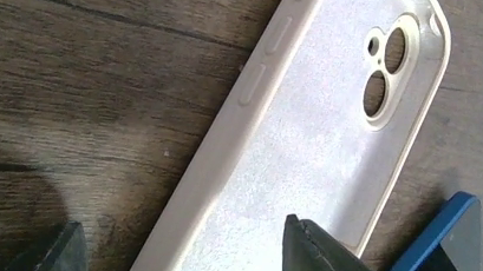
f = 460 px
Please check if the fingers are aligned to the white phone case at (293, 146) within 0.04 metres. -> yes
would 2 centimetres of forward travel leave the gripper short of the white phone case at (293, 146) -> yes
